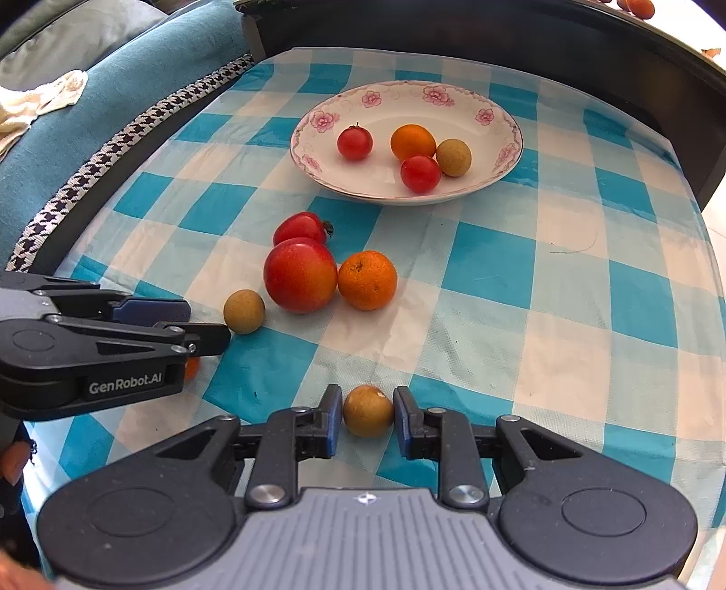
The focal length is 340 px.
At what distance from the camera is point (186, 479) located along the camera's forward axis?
0.055 metres

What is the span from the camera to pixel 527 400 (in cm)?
15.7

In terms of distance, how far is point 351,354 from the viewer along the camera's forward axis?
0.184 metres

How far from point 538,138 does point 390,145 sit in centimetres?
14.9

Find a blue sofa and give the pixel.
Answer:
[113,86]

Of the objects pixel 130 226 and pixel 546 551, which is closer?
pixel 546 551

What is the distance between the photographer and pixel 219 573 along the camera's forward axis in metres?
0.035

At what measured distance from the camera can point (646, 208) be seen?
7.87 inches

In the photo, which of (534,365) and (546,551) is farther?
(534,365)

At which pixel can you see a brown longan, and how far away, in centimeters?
(367, 410), 13.1 centimeters

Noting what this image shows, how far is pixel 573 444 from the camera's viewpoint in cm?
6.8

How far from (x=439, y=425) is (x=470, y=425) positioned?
13mm

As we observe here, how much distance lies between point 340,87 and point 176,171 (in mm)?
209

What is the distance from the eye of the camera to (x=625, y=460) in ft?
0.418

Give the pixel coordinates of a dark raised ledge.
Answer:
(499, 32)

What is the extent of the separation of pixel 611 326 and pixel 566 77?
28.3 centimetres

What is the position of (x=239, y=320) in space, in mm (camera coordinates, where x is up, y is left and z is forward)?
(-3, 73, 185)

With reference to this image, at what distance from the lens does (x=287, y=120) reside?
0.311 metres

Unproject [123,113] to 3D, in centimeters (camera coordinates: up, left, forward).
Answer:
(22.2, 26.6, 24.7)

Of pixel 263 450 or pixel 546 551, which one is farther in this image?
pixel 263 450
